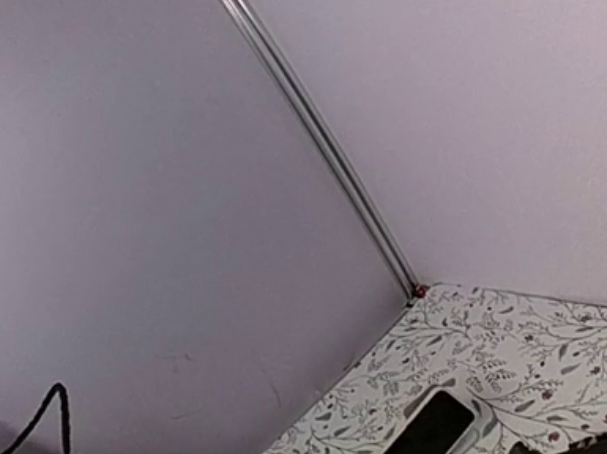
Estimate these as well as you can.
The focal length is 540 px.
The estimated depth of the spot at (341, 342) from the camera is 105.0cm.
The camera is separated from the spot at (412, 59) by 72.7cm.
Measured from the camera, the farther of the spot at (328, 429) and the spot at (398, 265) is the spot at (398, 265).
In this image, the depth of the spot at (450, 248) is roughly 95.1cm.
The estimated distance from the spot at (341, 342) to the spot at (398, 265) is 19.5cm.
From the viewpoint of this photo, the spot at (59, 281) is 79.0cm away.
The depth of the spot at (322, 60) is 87.6cm.
